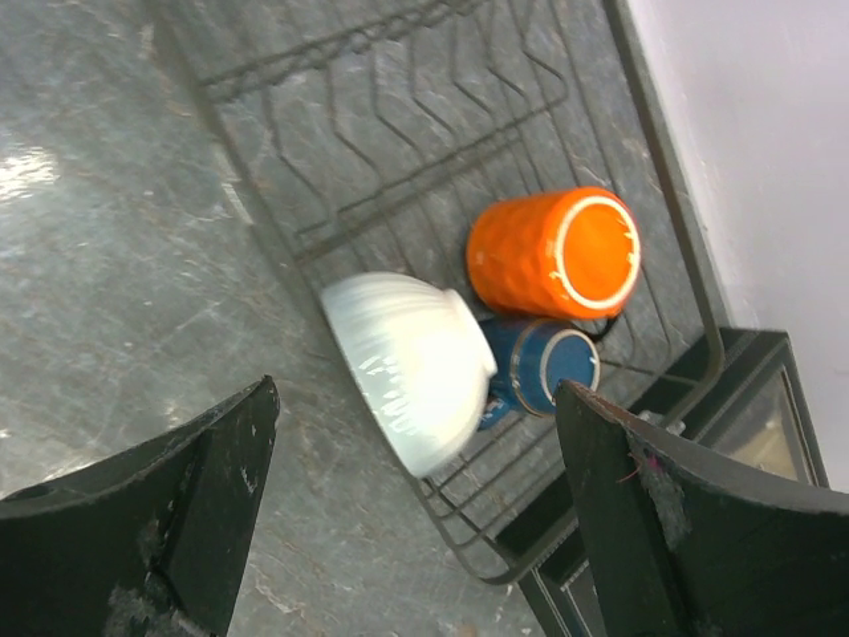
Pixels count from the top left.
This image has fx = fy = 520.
Question: How far should you strafe to line up with the dark blue mug?
Answer: About 2.9 in right, I think.

Question: From the tips of the fingers, how far is it to the white bowl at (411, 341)?
Answer: Around 3.8 in, I'd say.

Question: Along the line the hand is pointing, how far ahead of the fingertips does the dark blue mug lie?
Answer: 4.2 in along the approach axis.

